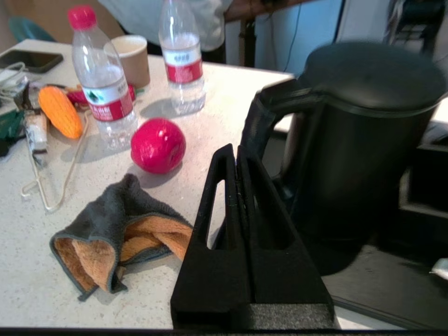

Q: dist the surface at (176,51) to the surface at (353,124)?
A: 31.4 centimetres.
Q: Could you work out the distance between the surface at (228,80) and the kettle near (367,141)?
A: 41.5 centimetres.
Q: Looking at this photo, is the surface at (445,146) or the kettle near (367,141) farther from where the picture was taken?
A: The surface at (445,146).
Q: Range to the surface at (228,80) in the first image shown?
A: 63.1 centimetres.
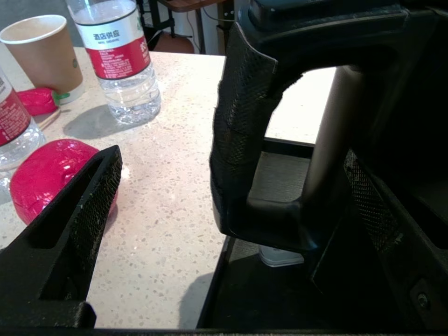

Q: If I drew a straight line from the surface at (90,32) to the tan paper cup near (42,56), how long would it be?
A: 11.3 centimetres.
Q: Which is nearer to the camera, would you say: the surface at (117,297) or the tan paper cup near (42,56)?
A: The surface at (117,297).
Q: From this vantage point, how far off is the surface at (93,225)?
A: 9.3 centimetres.
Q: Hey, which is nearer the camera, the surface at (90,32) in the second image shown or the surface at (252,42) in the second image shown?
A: The surface at (252,42) in the second image shown.
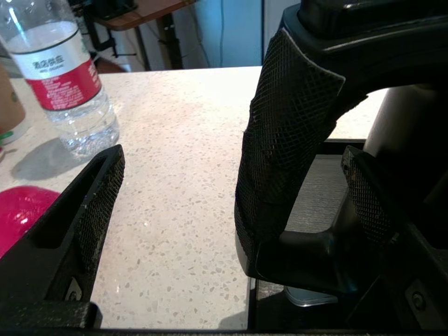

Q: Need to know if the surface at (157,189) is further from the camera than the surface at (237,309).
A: Yep.
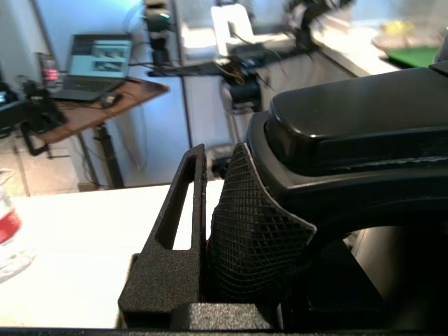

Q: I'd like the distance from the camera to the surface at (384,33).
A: 133.0 centimetres.
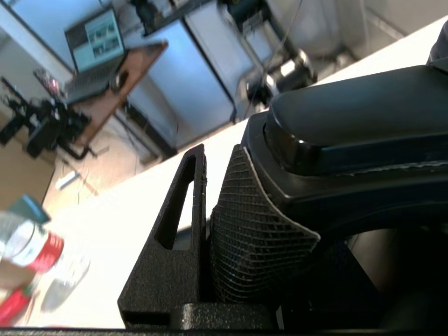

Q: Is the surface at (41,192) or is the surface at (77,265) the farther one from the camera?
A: The surface at (41,192).
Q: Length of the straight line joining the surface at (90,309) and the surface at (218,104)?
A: 158.3 centimetres.
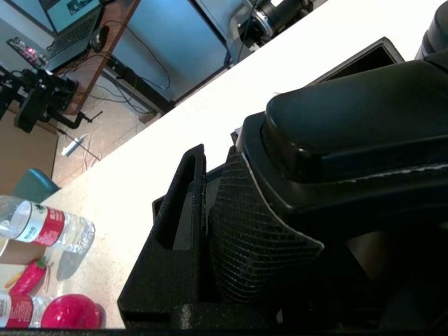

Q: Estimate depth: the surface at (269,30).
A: 112.4 centimetres.
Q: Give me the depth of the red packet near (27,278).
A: 54.5 centimetres.
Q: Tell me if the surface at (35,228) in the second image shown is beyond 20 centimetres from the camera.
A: Nope.
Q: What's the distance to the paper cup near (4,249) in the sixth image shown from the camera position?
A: 51.1 centimetres.
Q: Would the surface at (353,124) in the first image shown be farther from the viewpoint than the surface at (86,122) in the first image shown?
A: Nope.
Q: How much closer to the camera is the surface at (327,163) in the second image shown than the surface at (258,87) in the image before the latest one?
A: 135.0 centimetres.
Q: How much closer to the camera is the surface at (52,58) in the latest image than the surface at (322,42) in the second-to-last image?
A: 38.6 centimetres.
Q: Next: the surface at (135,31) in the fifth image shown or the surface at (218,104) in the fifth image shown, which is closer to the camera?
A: The surface at (135,31) in the fifth image shown.
